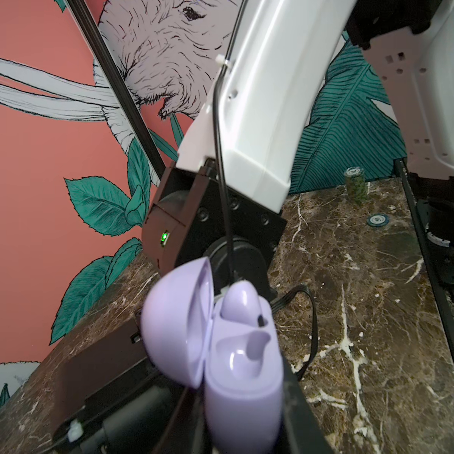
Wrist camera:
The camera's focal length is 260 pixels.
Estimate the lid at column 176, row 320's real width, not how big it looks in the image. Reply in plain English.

The lid at column 176, row 320 has a width of 2.0 centimetres.

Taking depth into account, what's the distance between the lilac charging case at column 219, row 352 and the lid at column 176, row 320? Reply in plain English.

The direct distance between the lilac charging case at column 219, row 352 and the lid at column 176, row 320 works out to 1.3 centimetres.

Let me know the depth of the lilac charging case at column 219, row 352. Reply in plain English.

From the viewpoint of this photo, the lilac charging case at column 219, row 352 is 6.5 centimetres away.

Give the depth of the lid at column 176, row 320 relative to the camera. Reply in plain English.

The camera's distance to the lid at column 176, row 320 comes out to 6.4 centimetres.

